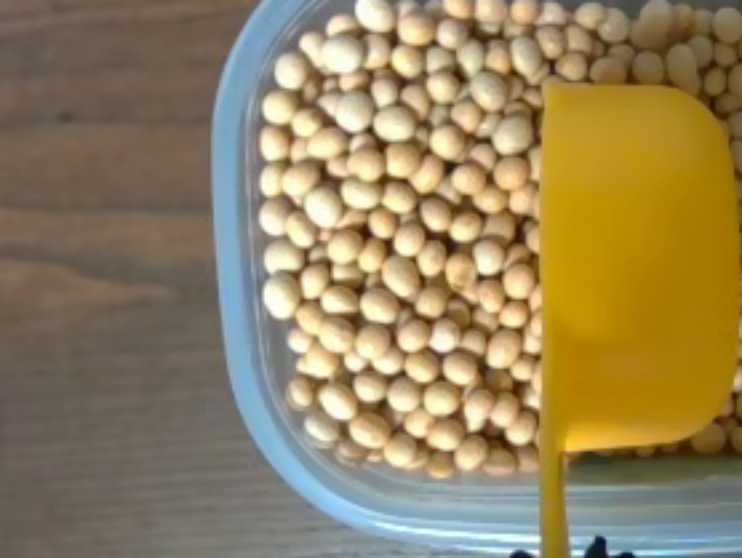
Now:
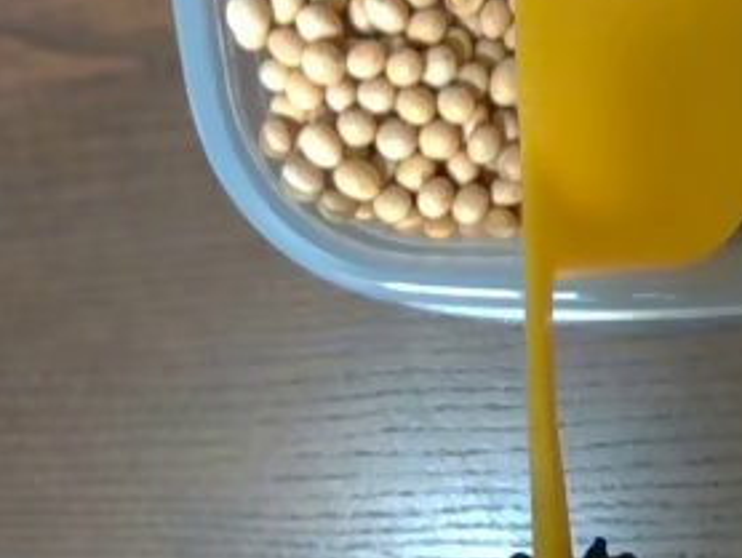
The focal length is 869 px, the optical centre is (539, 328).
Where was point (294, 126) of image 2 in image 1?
[316, 384]
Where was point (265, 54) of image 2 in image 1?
[293, 324]
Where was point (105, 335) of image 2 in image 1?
[123, 533]
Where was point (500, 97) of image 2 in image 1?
[495, 361]
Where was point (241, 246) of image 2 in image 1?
[255, 454]
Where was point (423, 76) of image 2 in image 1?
[429, 342]
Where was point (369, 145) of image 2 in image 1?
[381, 400]
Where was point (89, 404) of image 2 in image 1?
out of view
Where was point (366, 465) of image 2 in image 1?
out of view
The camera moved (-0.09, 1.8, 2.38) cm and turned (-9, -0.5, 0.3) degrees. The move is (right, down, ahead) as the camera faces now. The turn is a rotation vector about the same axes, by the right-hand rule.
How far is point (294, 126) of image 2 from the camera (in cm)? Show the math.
Same point in image 1: (316, 384)
Lens distortion: small
With the camera's turn undone = (316, 384) rotated by (9, 0.5, -0.3) degrees = (324, 248)
Shift in y = 248 - 126 = 122 px
Pixels from centre = 248 - 328 = -80 px
Depth = (focal length * move down - pixels from centre * move ahead) / shift = (869 * 1.8 - (-80) * 2.38) / 122 = (1564.2 - (-190.4)) / 122 = 1754.6 / 122 = 14.4 cm
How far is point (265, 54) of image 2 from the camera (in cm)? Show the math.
Same point in image 1: (293, 324)
Lens distortion: small
With the camera's turn undone = (293, 324) rotated by (9, 0.5, -0.3) degrees = (298, 188)
Shift in y = 188 - 54 = 134 px
Pixels from centre = 188 - 328 = -140 px
Depth = (focal length * move down - pixels from centre * move ahead) / shift = (869 * 1.8 - (-140) * 2.38) / 134 = (1564.2 - (-333.2)) / 134 = 1897.4 / 134 = 14.2 cm
